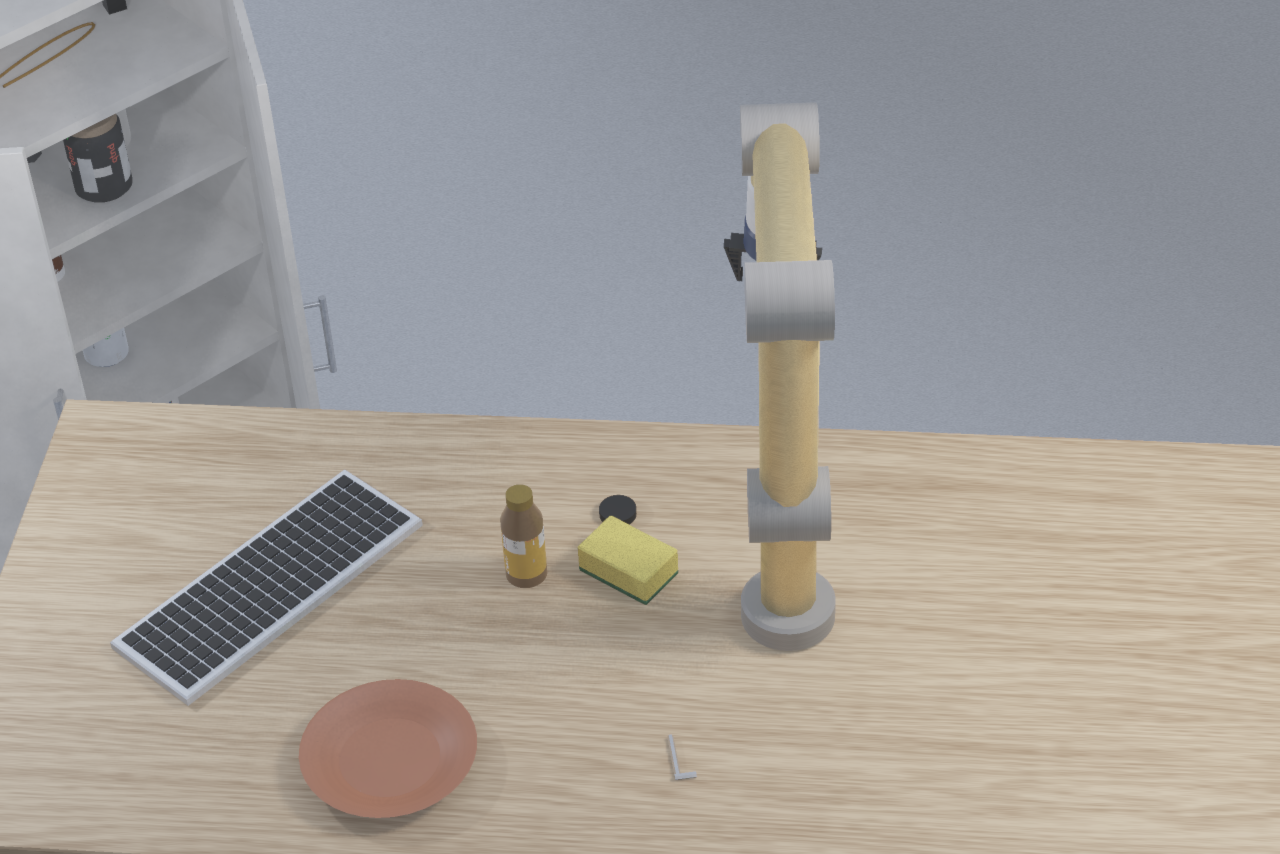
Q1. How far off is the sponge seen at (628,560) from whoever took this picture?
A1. about 288cm

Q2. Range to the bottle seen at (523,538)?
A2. about 285cm

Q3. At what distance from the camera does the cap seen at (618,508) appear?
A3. about 298cm

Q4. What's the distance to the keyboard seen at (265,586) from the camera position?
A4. about 290cm

